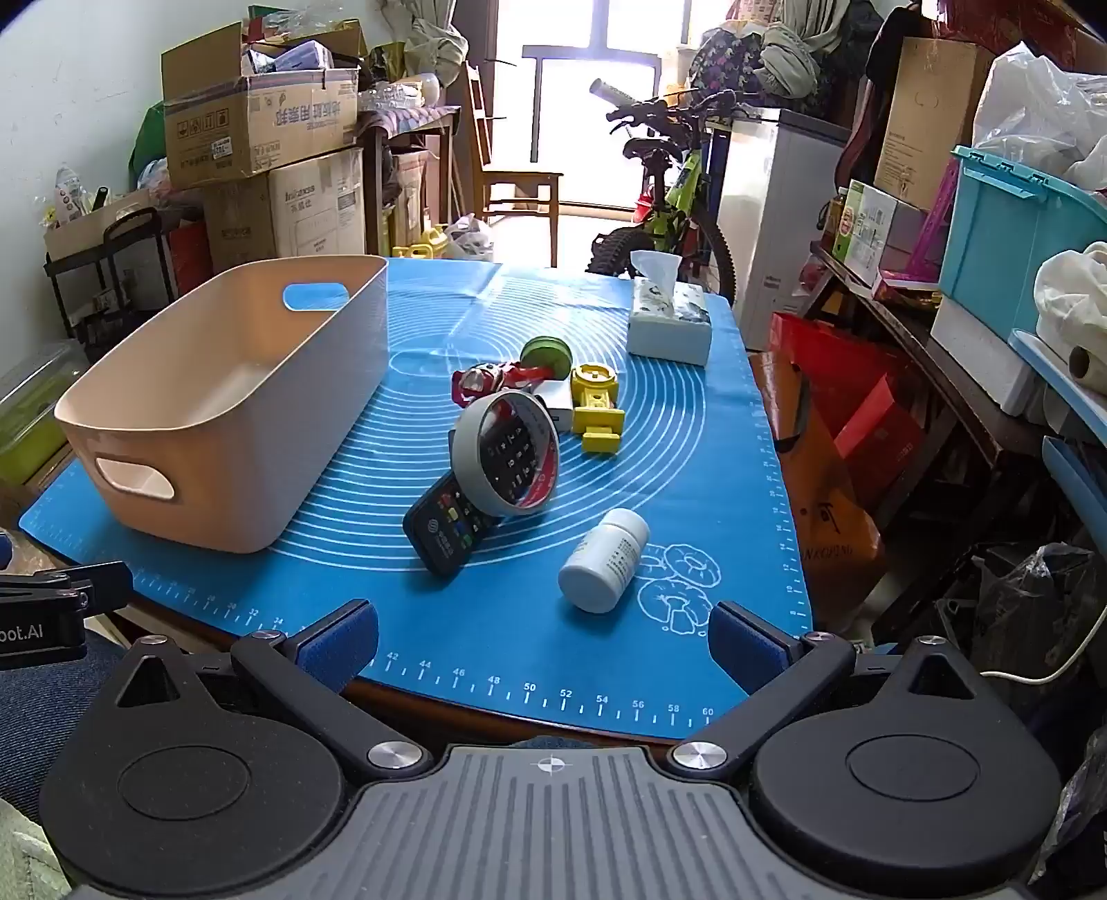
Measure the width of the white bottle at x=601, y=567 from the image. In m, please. About 0.036 metres.
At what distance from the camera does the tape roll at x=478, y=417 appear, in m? About 0.318 metres.
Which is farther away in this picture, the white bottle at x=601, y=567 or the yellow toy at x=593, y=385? The yellow toy.
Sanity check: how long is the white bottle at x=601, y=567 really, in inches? About 2.7 inches.
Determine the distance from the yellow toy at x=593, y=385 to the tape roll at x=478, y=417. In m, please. About 0.168 metres.
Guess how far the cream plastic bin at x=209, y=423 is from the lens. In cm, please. About 23.2 centimetres.
